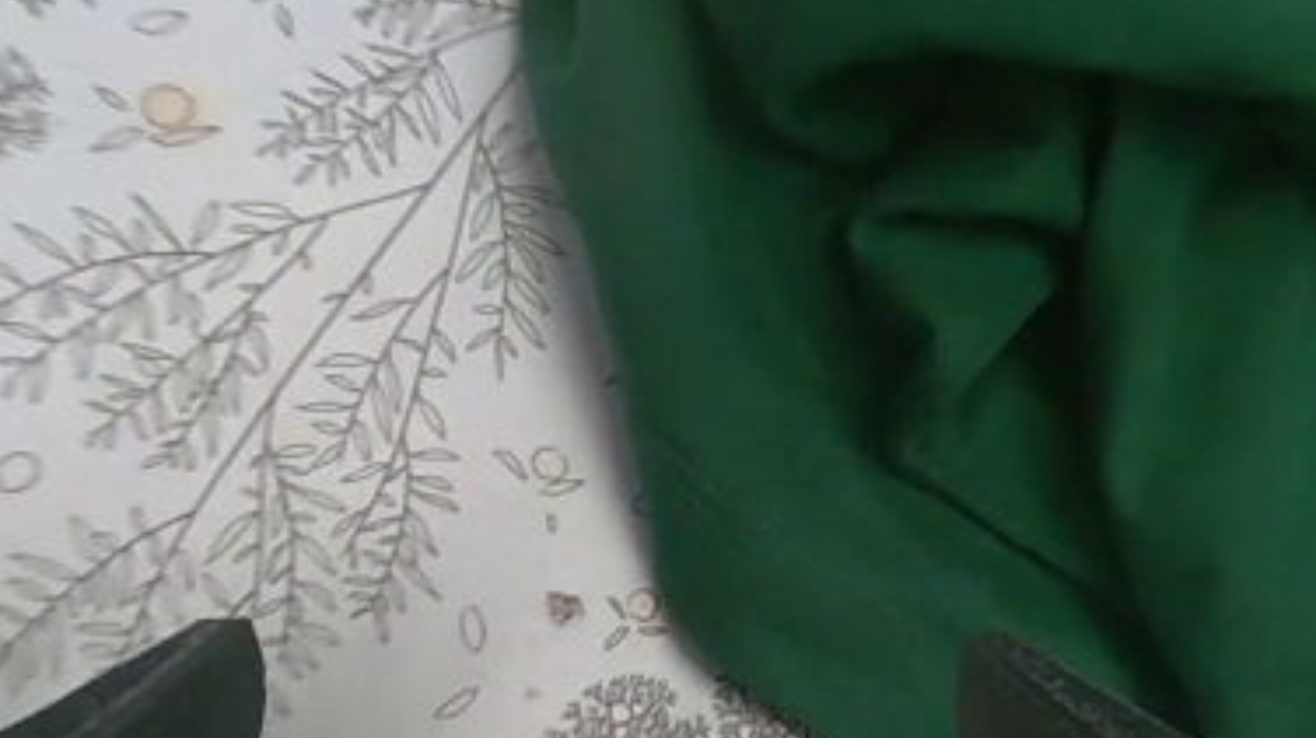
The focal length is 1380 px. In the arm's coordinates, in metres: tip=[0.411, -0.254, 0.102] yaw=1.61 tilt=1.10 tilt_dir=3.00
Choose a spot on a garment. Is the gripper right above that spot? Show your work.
Garment: at (1153, 103)
Spot straight below the gripper: (450, 688)
Gap right in the image ≈ 0.102 m
Gap up in the image ≈ 0.094 m
Image right, in the arm's axes = (cos(yaw), sin(yaw)) = (cos(1.61), sin(1.61)) = (-0.039, 0.999)
Image up, in the arm's axes = (-sin(yaw), cos(yaw)) = (-0.999, -0.039)
Move = gap right × image right + gap up × image up = 0.102 × (-0.039, 0.999) + 0.094 × (-0.999, -0.039) = (-0.098, 0.098) m
New position = tip + move = (0.411, -0.254) + (-0.098, 0.098) = (0.313, -0.156) m
Distance to move = √((-0.098)² + 0.098²) = 0.139 m
Lined up (within 0.02 m)? 0.139 ≥ 0.02, so no
